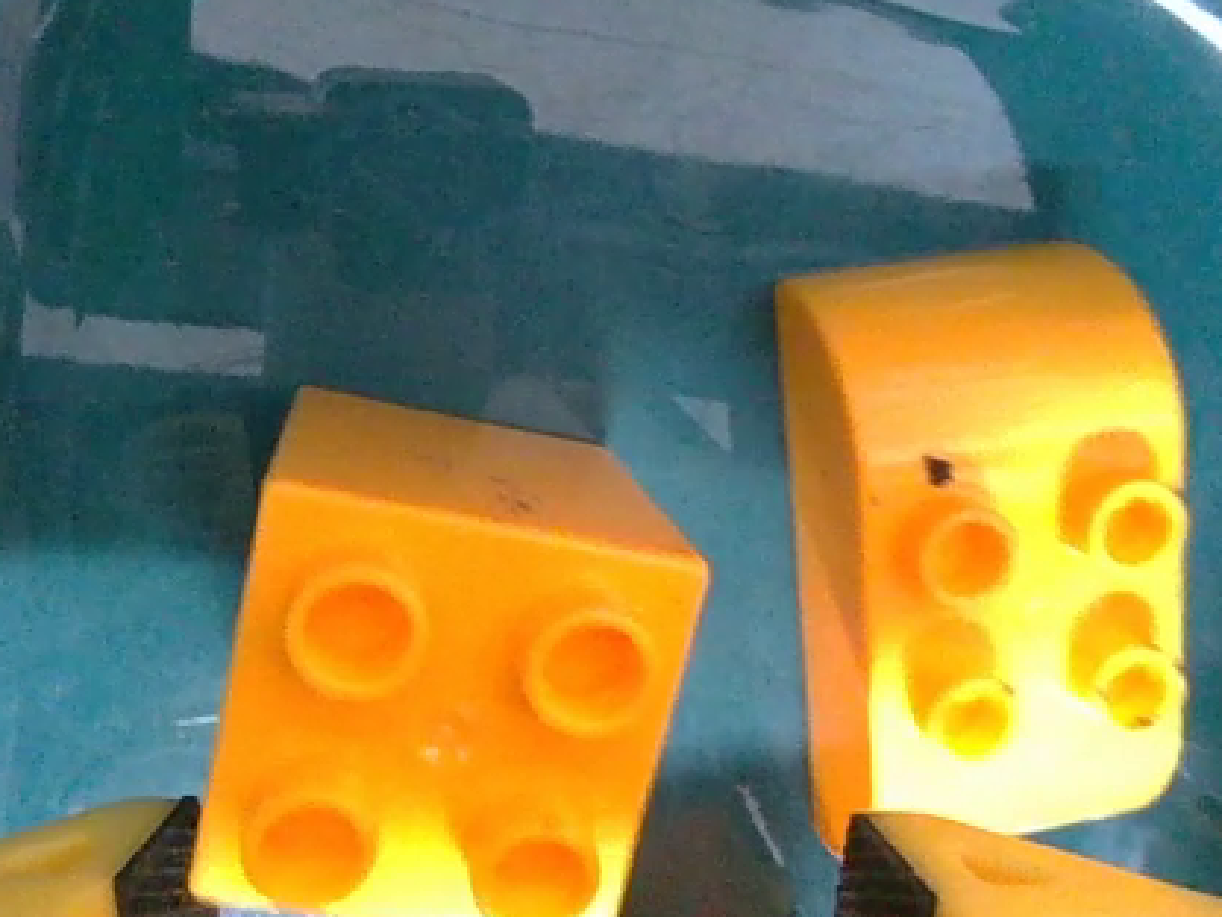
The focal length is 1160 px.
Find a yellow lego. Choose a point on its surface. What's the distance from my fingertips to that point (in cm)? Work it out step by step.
Where the fingertips would meet: pixel (528, 863), depth: about 9.4 cm
Yellow lego: pixel (985, 415), depth: about 10.4 cm
Ahead = object depth - fingertip depth = 10.4 - 9.4 = 1.0 cm
Right of the fingertips: about 4.1 cm
Down from the fingertips: about -3.7 cm
Total distance = sqrt(ahead^2 + right^2 + down^2) = sqrt(1.0^2 + 4.1^2 + (-3.7)^2) = 5.6 cm
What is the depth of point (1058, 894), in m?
0.07
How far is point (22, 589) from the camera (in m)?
0.12
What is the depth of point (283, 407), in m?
0.12
